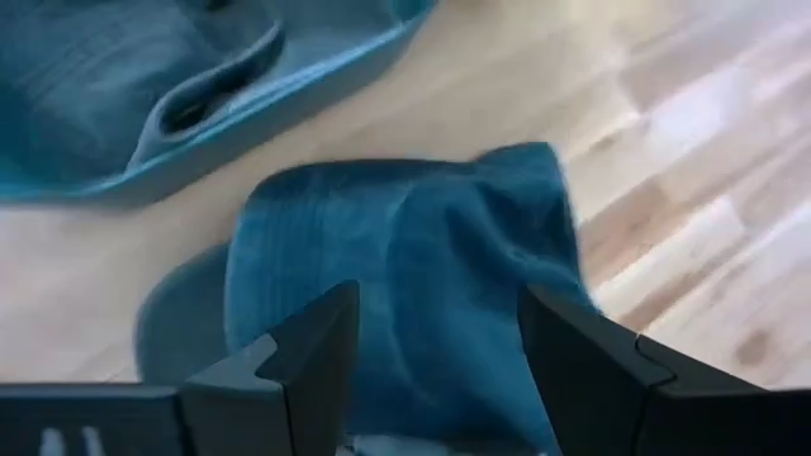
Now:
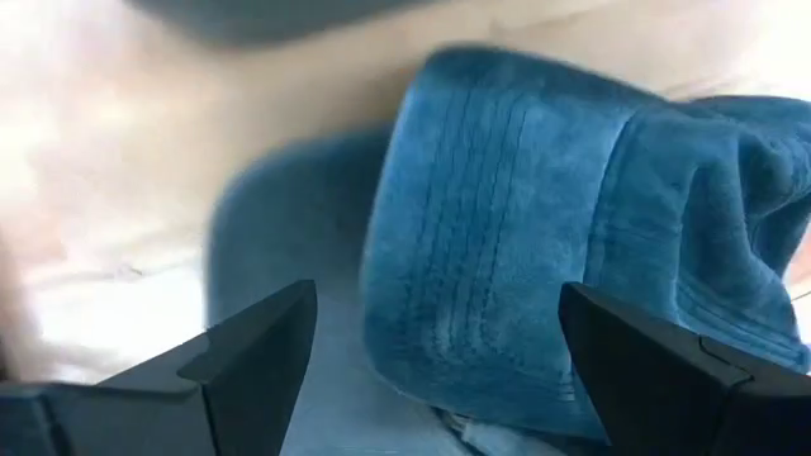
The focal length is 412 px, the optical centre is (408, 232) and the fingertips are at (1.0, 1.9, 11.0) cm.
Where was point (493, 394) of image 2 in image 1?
[364, 405]
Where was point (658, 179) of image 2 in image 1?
[425, 227]
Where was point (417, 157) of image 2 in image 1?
[249, 256]
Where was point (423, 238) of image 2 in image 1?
[263, 307]
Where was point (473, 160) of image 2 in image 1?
[290, 248]
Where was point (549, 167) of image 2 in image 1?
[349, 238]
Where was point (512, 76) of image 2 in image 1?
[319, 181]
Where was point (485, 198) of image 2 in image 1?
[303, 269]
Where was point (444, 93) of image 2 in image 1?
[265, 207]
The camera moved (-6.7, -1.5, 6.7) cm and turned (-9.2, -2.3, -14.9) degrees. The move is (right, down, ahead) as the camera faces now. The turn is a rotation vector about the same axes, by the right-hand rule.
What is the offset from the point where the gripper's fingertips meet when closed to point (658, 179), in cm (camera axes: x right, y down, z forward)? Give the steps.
Match in image 1: (425, 227)
Lens distortion: small
Corrected for the turn = (425, 227) rotated by (9.2, 2.3, 14.9) degrees = (451, 168)
Shift in x = 451 - 658 = -207 px
Pixels from centre = 451 - 408 = 43 px
Depth = (focal length * move right - pixels from centre * move ahead) / shift = (412 * (-6.7) - 43 * 6.7) / (-207) = (-2760.4 - 288.1) / (-207) = -3048.5 / (-207) = 14.7 cm
Right of the camera = (x - centre x) * depth / focal length = (658 - 408) * 14.7 / 412 = 8.9 cm
Down from the camera = (y - centre y) * depth / focal length = (179 - 232) * 14.7 / 412 = -1.9 cm
Offset = (right, down, depth) - fingertips = (8.9, -1.9, 14.7) - (1.0, 1.9, 11.0) = (7.9, -3.8, 3.7) cm
Would the fingertips close on that exact spot? no
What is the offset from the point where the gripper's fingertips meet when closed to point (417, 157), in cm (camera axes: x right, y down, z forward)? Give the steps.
Match in image 1: (249, 256)
Lens distortion: small
Corrected for the turn = (249, 256) rotated by (9.2, 2.3, 14.9) degrees = (274, 151)
Shift in x = 274 - 417 = -143 px
Pixels from centre = 274 - 408 = -134 px
Depth = (focal length * move right - pixels from centre * move ahead) / shift = (412 * (-6.7) - (-134) * 6.7) / (-143) = (-2760.4 - (-897.8)) / (-143) = -1862.6 / (-143) = 13.0 cm
Right of the camera = (x - centre x) * depth / focal length = (417 - 408) * 13.0 / 412 = 0.3 cm
Down from the camera = (y - centre y) * depth / focal length = (157 - 232) * 13.0 / 412 = -2.4 cm
Offset = (right, down, depth) - fingertips = (0.3, -2.4, 13.0) - (1.0, 1.9, 11.0) = (-0.7, -4.3, 2.0) cm
Would the fingertips close on that exact spot? no
